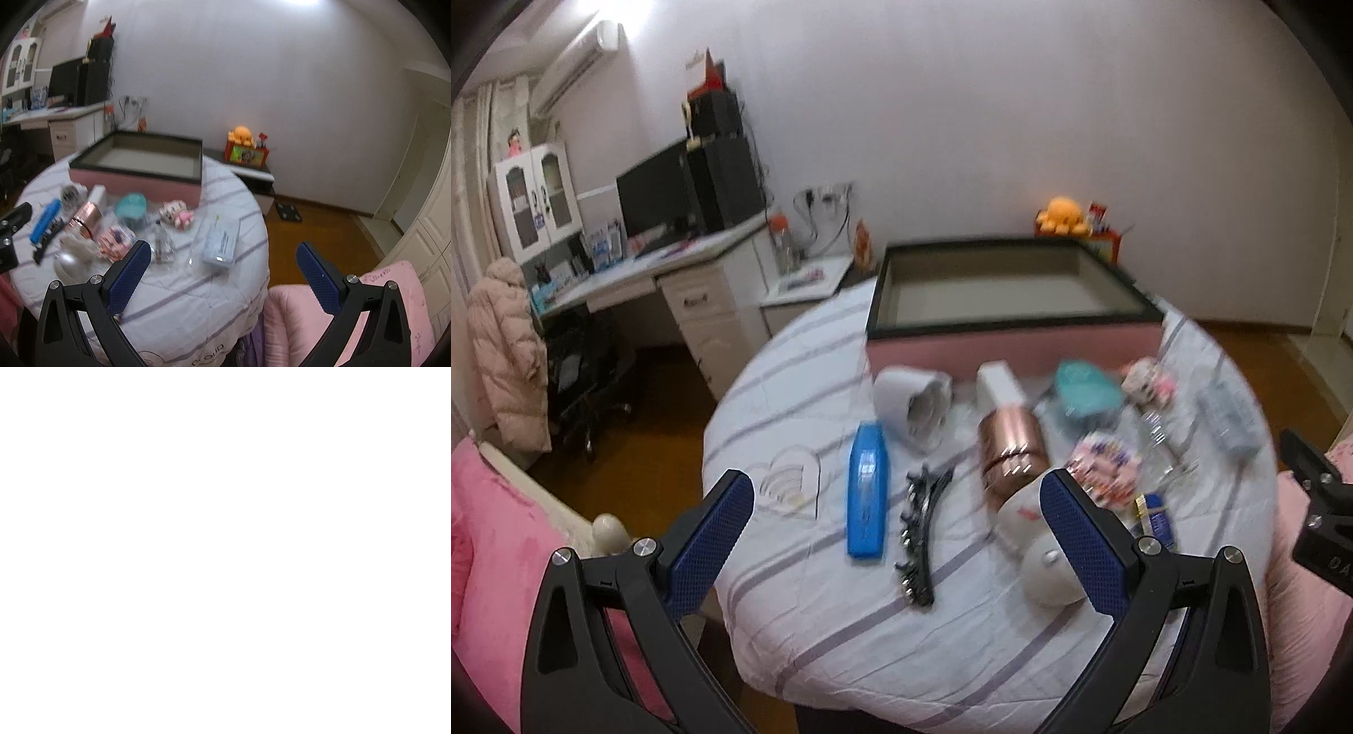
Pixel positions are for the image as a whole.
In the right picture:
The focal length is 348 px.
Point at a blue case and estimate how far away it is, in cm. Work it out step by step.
Position in the image: (867, 491)
Endpoints: (847, 490), (888, 491)
Apparent size = sqrt((888 - 847)**2 + (491 - 490)**2) = 41 px
True size ~ 2.6 cm
Depth = focal length * true size / apparent size = 348 * 2.6 / 41 = 22.1 cm
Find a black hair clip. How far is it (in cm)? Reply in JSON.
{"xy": [922, 536], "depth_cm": 18.5}
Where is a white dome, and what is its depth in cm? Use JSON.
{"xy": [1048, 570], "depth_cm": 13.1}
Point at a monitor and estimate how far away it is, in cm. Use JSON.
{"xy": [653, 194], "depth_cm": 117.2}
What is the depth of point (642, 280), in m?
1.02
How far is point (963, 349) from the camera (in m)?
0.28
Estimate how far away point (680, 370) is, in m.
1.81
